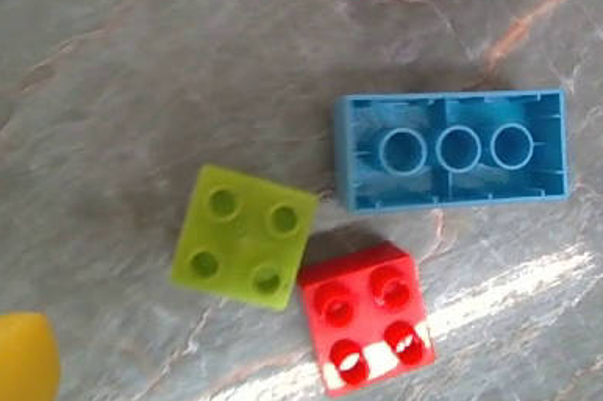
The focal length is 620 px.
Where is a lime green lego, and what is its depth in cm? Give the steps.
Pixel: (246, 236)
Edge pixels: (226, 297), (261, 179)
Span in pixels = √((261 - 226)² + (297 - 179)²) = 123 px
True span ≈ 3.1 cm
Distance from the camera = focal length × true span / span in pixels = 620 × 3.1 / 123 = 15.6 cm
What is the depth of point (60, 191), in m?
0.17
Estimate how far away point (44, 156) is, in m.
0.17
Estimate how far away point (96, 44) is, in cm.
17.1
